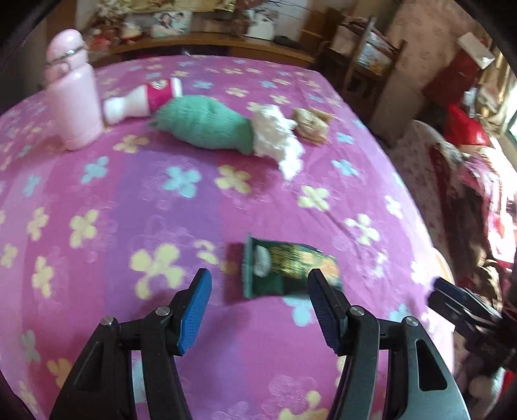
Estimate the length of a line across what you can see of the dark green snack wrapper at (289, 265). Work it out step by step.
True span ~ 4.0 cm
Opposite edges: (288, 242), (292, 294)
Apparent span = sqrt((292 - 288)**2 + (294 - 242)**2) = 52 px
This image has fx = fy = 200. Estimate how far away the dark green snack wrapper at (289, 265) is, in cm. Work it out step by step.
Depth = focal length * true span / apparent span = 200 * 4.0 / 52 = 15.4 cm
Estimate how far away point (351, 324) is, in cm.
6.9
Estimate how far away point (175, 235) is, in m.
0.154
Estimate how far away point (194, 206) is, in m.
0.170
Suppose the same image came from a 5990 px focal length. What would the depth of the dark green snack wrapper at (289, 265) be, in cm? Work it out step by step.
Depth = focal length * true span / apparent span = 5990 * 4.0 / 52 = 460.8 cm
